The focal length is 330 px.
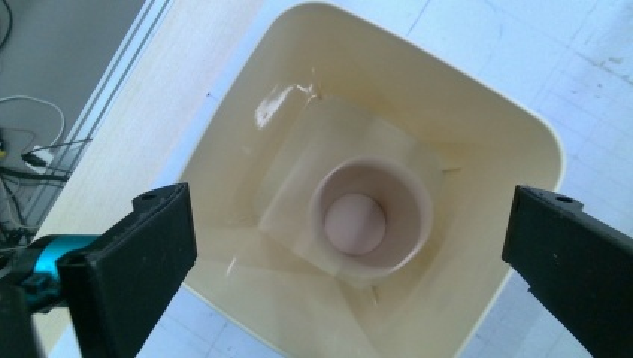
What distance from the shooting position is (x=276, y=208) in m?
0.292

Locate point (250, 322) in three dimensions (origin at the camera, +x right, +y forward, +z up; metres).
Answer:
(-0.032, 0.154, -0.069)

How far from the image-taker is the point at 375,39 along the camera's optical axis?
162 mm

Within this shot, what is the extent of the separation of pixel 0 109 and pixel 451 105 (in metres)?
1.338

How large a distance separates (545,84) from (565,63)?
0.92 inches

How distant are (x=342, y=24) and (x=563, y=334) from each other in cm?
30.8

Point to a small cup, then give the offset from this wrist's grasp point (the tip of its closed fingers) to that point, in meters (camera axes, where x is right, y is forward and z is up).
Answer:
(370,218), offset (0.038, 0.170, -0.027)

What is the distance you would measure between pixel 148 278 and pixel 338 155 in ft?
0.751

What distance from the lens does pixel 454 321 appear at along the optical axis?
164mm

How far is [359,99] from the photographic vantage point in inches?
10.61

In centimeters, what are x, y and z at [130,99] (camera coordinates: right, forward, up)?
(-18.4, 31.9, 7.9)

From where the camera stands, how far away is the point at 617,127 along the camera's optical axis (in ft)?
0.885

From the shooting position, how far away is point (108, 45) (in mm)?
968

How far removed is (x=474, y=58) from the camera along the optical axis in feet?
0.918

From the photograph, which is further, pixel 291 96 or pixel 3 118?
pixel 3 118

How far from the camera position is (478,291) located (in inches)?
6.32

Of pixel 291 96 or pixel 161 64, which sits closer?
pixel 291 96

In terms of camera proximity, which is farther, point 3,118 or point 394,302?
point 3,118
